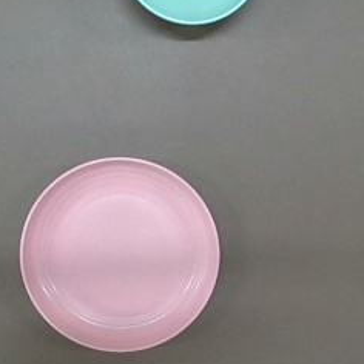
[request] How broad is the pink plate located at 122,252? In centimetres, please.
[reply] about 20cm
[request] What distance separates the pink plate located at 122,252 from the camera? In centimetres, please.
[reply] about 62cm
